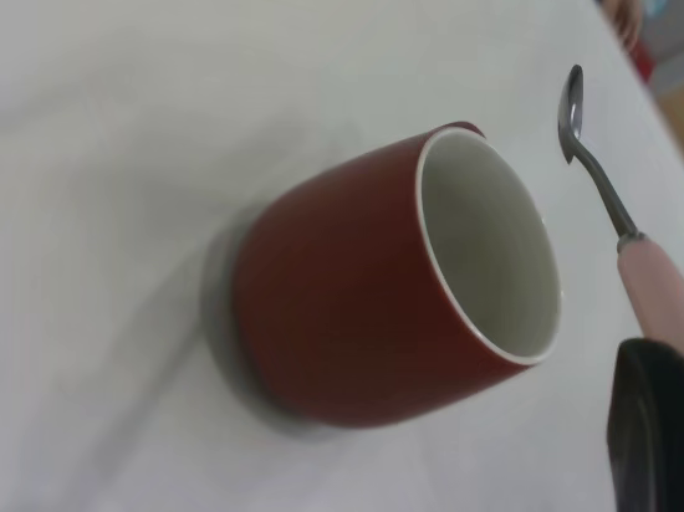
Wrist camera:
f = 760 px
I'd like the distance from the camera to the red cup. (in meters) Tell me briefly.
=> It's 0.217 m away.
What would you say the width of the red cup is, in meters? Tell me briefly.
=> 0.113 m
